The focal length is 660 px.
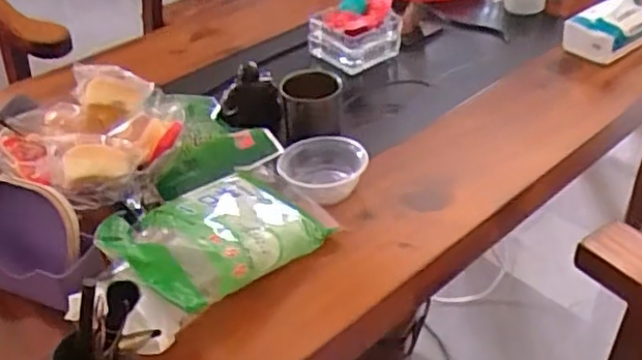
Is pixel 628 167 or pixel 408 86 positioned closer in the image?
pixel 408 86

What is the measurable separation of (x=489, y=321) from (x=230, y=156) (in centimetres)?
95.4

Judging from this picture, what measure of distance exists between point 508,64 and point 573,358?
2.290ft

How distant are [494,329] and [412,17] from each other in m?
0.781

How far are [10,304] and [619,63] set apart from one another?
1007 mm

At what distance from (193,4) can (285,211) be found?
62.70 inches

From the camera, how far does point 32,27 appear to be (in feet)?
4.786

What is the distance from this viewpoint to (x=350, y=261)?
0.755 m

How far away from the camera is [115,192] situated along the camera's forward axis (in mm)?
757

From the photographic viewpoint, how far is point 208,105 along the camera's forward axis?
1049 millimetres

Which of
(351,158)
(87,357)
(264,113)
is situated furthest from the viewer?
(264,113)

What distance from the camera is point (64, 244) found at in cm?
70.0

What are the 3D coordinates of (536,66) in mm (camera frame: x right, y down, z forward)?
(361, -190, 1105)

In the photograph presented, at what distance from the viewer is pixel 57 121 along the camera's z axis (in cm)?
80.5

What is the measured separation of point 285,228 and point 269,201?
5.9cm

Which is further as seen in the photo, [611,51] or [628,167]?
[628,167]

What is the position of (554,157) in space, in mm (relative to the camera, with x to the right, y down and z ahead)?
(323, -31, 915)

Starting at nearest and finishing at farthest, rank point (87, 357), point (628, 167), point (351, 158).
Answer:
point (87, 357) < point (351, 158) < point (628, 167)

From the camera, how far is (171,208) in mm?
739

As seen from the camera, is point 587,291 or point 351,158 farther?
point 587,291

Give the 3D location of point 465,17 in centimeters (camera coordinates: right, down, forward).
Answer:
(29.3, -33.1, 134.0)

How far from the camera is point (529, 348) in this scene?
1518 mm

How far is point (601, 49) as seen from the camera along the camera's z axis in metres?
1.078
